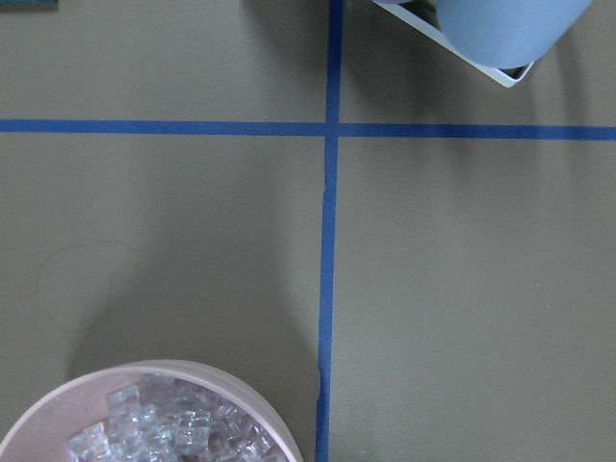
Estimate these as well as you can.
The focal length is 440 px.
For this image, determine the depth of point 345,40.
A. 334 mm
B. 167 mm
A. 334 mm
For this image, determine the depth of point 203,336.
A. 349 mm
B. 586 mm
A. 349 mm
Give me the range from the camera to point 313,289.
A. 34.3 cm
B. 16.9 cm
A. 34.3 cm
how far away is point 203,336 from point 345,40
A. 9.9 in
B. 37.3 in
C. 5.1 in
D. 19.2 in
A. 9.9 in
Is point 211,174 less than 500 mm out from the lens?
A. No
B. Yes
B. Yes
